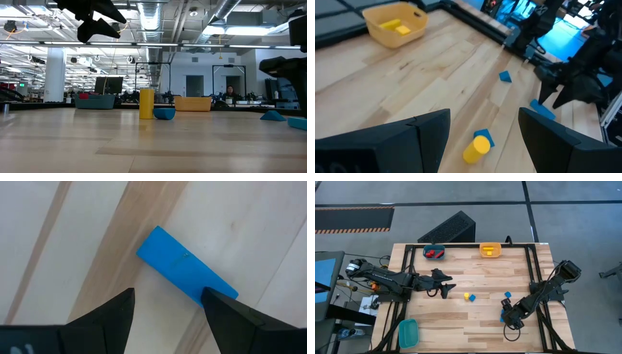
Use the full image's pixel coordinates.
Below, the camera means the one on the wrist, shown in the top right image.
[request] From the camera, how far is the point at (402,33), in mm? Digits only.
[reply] 410
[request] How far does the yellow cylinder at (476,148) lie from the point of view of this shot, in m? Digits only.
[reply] 0.250
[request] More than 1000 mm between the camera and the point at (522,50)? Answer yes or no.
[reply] No.
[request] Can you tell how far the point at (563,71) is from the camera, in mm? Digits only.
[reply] 399
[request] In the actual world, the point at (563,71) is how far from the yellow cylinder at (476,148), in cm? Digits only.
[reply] 30.9
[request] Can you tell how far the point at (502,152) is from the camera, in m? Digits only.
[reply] 0.328
